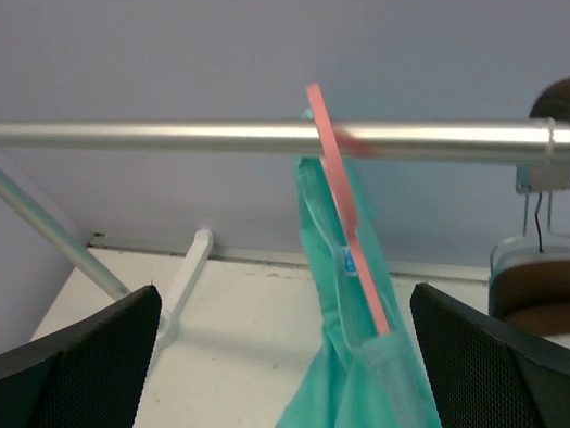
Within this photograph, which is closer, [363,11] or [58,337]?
[58,337]

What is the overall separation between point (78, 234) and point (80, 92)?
0.417 m

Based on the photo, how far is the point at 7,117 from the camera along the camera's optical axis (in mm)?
671

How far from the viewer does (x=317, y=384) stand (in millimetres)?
536

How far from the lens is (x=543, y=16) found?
0.340 m

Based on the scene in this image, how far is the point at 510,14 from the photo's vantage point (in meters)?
0.346

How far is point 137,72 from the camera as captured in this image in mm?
514

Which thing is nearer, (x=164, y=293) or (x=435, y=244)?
(x=435, y=244)

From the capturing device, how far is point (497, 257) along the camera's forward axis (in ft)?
1.013

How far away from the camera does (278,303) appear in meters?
0.658

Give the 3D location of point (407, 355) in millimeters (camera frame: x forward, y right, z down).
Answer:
(245, 72, 83)

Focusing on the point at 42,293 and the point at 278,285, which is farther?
the point at 42,293

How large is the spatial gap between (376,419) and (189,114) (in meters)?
0.433

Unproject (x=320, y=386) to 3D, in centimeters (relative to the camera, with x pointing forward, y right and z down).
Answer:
(53.3, 4.6, 21.9)

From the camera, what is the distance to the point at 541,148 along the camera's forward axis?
181 mm

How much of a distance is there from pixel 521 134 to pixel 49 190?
844 mm

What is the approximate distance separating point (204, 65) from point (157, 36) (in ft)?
0.184
